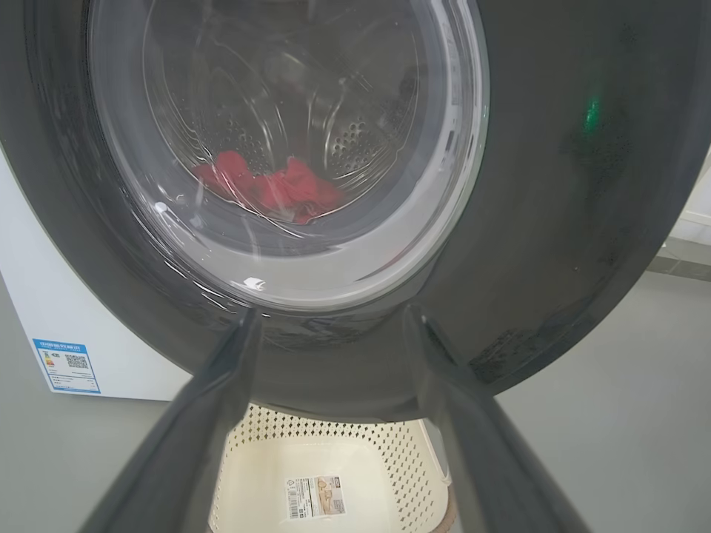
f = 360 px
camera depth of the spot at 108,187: 32.5 cm
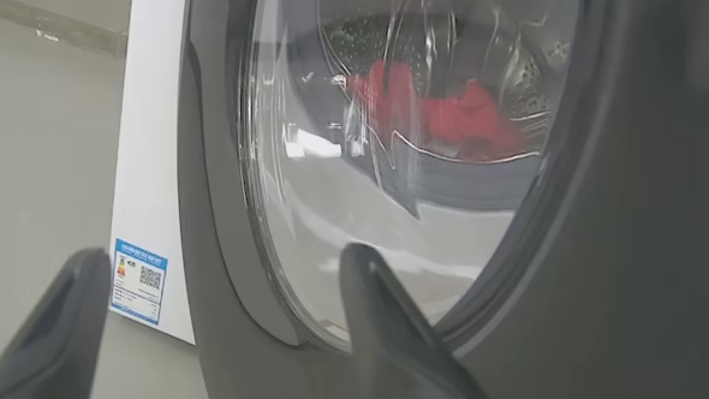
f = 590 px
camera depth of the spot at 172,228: 61.2 cm
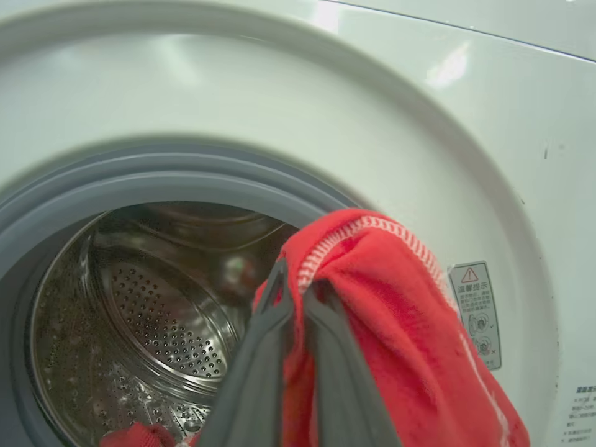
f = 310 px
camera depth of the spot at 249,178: 15.5 cm
